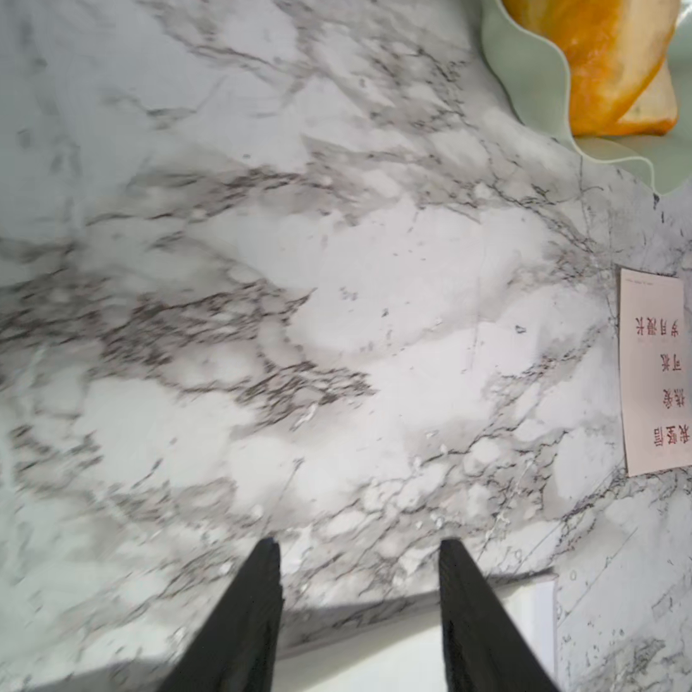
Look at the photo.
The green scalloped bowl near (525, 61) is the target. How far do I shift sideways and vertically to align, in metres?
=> right by 0.09 and up by 0.10
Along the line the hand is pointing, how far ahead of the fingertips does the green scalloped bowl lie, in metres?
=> 0.19
